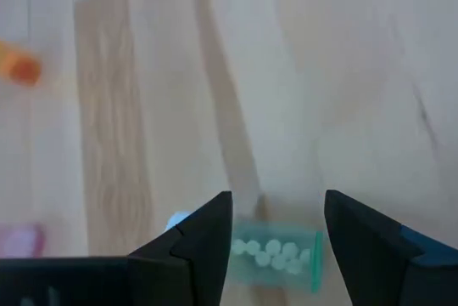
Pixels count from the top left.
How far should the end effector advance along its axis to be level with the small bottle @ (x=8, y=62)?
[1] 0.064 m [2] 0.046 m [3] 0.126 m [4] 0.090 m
4
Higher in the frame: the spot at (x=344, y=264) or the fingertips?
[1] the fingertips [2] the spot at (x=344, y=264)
1
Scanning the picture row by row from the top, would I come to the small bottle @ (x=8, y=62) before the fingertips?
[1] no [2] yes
2
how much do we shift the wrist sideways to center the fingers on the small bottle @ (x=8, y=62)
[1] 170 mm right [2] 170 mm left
2
